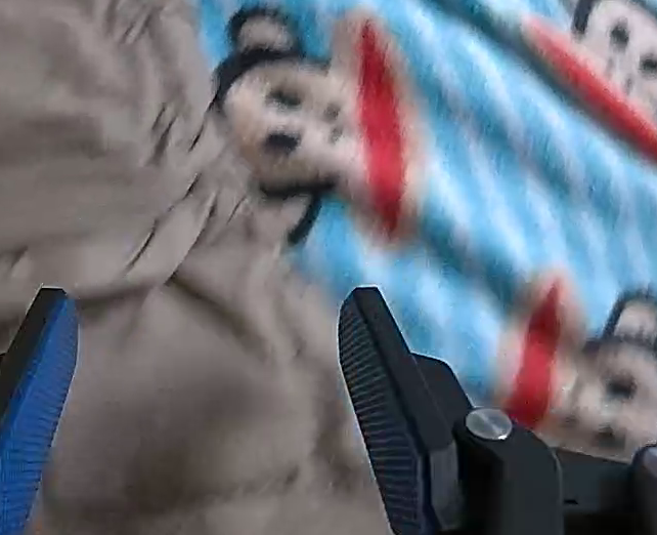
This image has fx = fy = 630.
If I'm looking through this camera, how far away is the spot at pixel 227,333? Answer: Roughly 15.9 cm
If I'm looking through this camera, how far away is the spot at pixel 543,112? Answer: Roughly 19.9 cm
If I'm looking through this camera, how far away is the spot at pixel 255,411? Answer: Roughly 15.9 cm
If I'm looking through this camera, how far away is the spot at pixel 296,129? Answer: Roughly 19.4 cm
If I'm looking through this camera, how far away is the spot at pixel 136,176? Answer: Roughly 15.2 cm
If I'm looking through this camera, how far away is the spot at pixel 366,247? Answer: Roughly 19.1 cm
